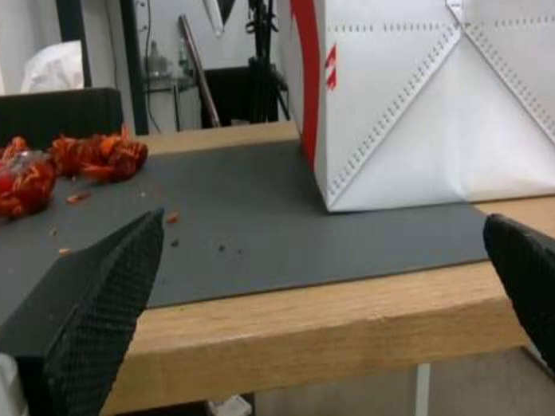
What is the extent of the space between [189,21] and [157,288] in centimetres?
279.8

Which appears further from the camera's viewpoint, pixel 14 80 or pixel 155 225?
pixel 14 80

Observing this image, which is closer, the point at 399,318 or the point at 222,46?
the point at 399,318

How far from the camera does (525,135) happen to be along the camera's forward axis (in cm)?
26.8

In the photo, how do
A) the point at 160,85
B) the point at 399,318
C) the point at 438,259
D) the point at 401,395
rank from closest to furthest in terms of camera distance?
1. the point at 399,318
2. the point at 438,259
3. the point at 401,395
4. the point at 160,85

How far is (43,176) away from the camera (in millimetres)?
372

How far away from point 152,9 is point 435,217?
111.74 inches

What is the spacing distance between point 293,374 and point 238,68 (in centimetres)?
269.9

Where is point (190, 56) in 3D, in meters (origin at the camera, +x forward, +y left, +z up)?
(2.620, 0.582, 0.769)

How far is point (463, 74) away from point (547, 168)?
0.268ft

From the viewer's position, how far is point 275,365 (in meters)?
0.17

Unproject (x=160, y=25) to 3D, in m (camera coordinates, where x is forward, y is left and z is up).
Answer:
(2.725, 0.818, 0.959)

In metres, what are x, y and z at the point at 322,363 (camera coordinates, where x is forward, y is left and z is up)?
(0.172, -0.020, -0.052)

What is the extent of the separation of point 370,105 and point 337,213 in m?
0.06

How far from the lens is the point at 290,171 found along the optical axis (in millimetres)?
412

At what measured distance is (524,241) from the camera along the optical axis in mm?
98

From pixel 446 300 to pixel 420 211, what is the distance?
0.11 m

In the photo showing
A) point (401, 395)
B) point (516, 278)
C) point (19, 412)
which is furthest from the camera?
point (401, 395)

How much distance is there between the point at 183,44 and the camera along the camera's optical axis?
2.75 m

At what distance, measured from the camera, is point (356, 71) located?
263mm

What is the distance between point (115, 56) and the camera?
1203mm

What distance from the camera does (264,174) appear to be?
1.339ft

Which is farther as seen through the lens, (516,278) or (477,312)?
(477,312)
